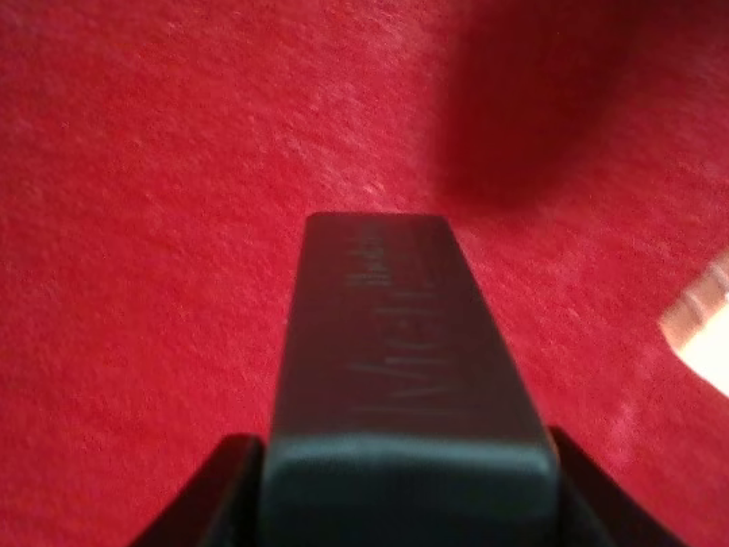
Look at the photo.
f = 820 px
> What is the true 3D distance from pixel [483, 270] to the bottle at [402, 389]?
roughly 7.1 inches
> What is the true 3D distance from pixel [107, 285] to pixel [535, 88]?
roughly 6.5 inches
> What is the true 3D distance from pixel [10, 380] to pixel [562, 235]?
roughly 8.5 inches
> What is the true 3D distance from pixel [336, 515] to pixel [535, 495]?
roughly 0.9 inches
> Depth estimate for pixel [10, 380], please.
roughly 12.7 inches
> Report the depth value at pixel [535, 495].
roughly 3.7 inches
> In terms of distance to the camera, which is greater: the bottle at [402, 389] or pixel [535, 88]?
pixel [535, 88]
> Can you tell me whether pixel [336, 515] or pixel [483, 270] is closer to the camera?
pixel [336, 515]
